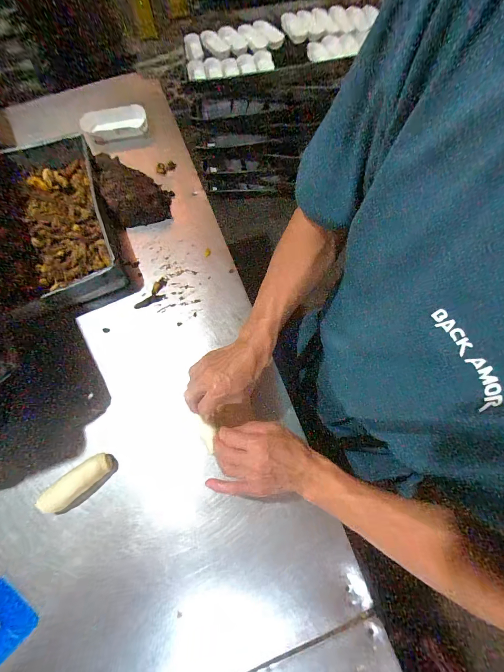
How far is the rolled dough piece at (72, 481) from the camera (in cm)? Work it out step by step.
Endpoints: (41, 512), (113, 457)
Real span ≈ 13.5 cm
Apparent span = √((113 − 41)² + (512 − 457)²) = 91 px
Focal length ≈ 300 px
Depth = focal length × real span ÷ apparent span = 300 × 13.5 ÷ 91 = 44.5 cm
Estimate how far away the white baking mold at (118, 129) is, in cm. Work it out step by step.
Endpoints: (82, 134), (148, 121)
Real span ≈ 15.4 cm
Apparent span = √((148 − 82)² + (134 − 121)²) = 67 px
Depth = focal length × real span ÷ apparent span = 300 × 15.4 ÷ 67 = 69.0 cm
